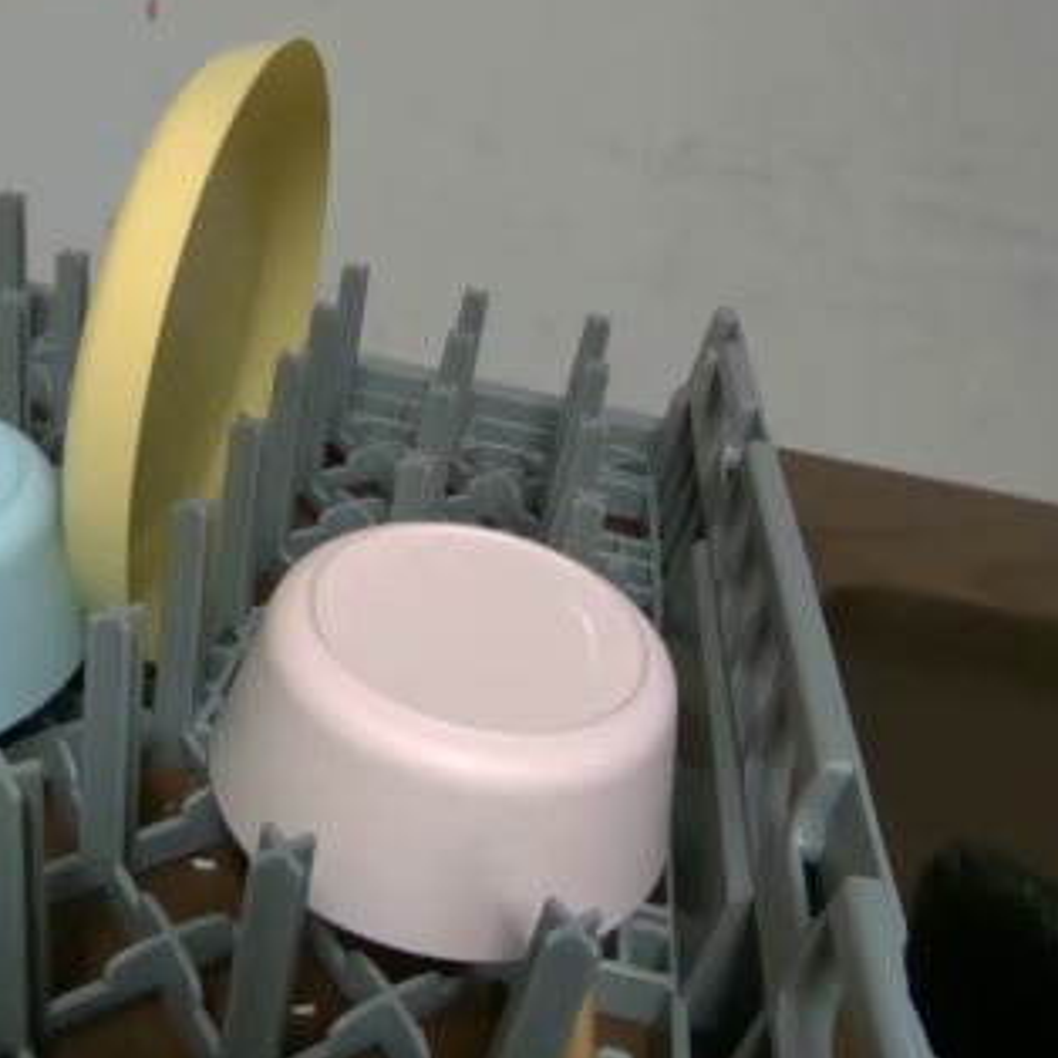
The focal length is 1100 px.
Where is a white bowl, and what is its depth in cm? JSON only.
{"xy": [446, 726], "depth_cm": 22.9}
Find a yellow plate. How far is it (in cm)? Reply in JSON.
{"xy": [139, 443], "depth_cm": 26.2}
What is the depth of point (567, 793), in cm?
22.7
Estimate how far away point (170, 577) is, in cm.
30.1
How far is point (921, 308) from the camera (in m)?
0.57
